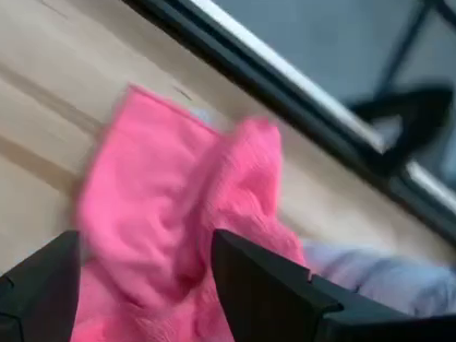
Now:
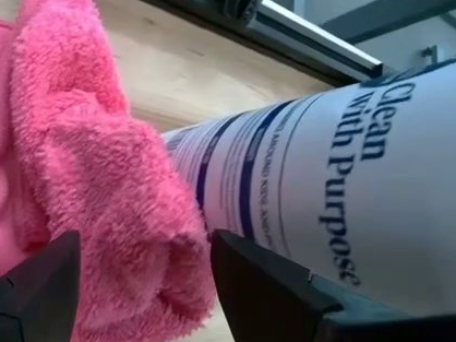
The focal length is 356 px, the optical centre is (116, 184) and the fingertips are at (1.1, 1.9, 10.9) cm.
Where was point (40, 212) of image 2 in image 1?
[199, 259]
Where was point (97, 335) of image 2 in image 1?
out of view
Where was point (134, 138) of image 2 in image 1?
[282, 238]
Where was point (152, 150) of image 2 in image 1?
[295, 252]
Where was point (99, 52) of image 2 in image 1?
[273, 174]
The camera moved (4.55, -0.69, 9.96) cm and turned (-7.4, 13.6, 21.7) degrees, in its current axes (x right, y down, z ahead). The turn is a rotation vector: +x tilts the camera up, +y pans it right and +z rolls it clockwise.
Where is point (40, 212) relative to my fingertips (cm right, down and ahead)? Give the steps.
In image 1: (199, 259)
Lens distortion: small
With the camera's turn undone = (199, 259) rotated by (7.4, -13.6, -21.7) degrees = (127, 193)
Shift in x = 127 - 40 = 87 px
Pixels from centre = 127 - 116 = 11 px
Depth = (focal length * move right - pixels from centre * move ahead) / shift = (356 * 4.55 - 11 * 9.96) / 87 = (1619.8 - 109.56) / 87 = 1510.24 / 87 = 17.4 cm
Right of the camera = (x - centre x) * depth / focal length = (40 - 116) * 17.4 / 356 = -3.7 cm
Down from the camera = (y - centre y) * depth / focal length = (212 - 184) * 17.4 / 356 = 1.4 cm
Offset = (right, down, depth) - fingertips = (-3.7, 1.4, 17.4) - (1.1, 1.9, 10.9) = (-4.8, -0.5, 6.5) cm
Would the fingertips close on that exact spot? no
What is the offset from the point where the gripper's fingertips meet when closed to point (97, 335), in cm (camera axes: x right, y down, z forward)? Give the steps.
In image 1: out of view, so can't triangulate
Depth by eye ~ 14.5 cm
Right of the camera = (x - centre x) * depth / focal length = (97 - 116) * 14.5 / 356 = -0.8 cm
Down from the camera = (y - centre y) * depth / focal length = (335 - 184) * 14.5 / 356 = 6.2 cm
Offset = (right, down, depth) - fingertips = (-0.8, 6.2, 14.5) - (1.1, 1.9, 10.9) = (-1.9, 4.3, 3.6) cm
Would the fingertips close on that exact spot? no
